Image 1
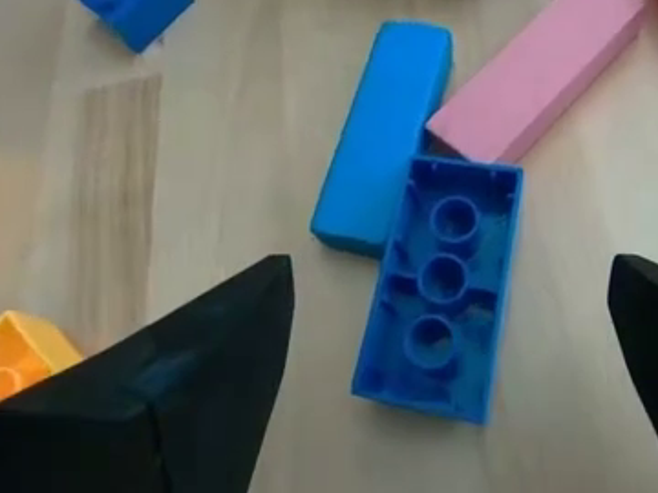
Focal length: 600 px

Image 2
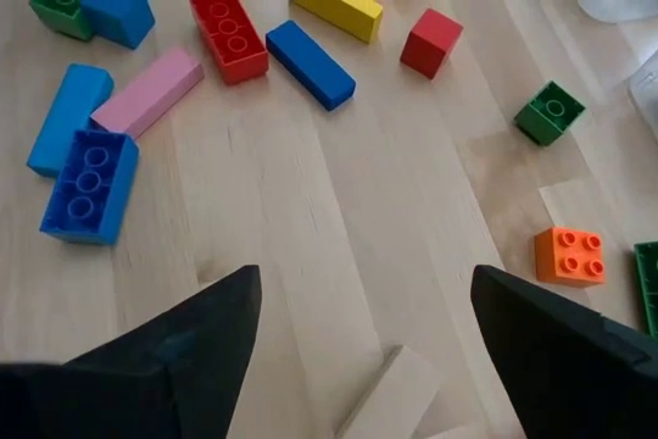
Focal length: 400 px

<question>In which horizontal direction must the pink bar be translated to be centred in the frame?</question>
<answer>right</answer>
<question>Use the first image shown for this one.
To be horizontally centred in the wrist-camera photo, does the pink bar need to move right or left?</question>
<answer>left</answer>
